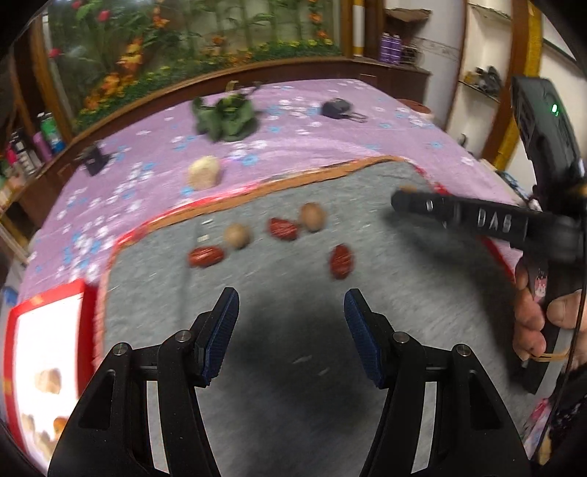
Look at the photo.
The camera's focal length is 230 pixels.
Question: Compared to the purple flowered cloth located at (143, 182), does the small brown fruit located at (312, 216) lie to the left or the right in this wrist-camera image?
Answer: right

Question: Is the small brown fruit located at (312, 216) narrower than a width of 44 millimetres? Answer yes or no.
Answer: yes

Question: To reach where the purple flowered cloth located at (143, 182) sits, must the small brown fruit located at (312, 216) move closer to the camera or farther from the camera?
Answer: farther

